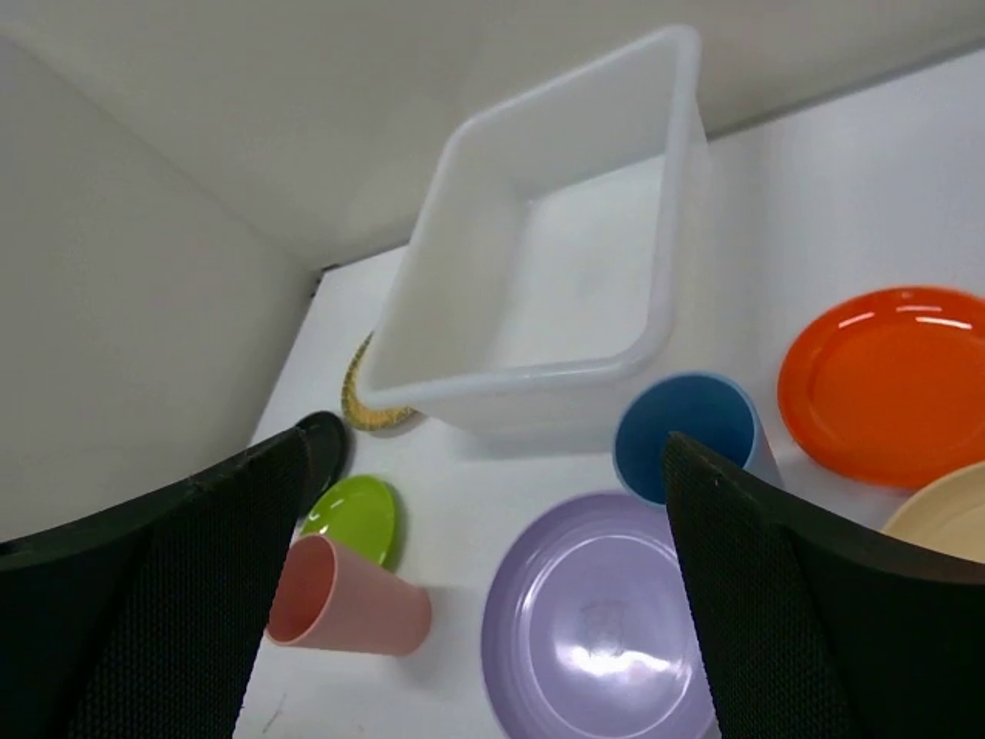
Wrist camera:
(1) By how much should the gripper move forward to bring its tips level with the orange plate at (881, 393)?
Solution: 16.9cm
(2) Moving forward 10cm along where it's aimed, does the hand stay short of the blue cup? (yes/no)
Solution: Yes
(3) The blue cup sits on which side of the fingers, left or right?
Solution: Right
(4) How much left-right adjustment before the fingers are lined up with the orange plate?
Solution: 26.1cm to the right
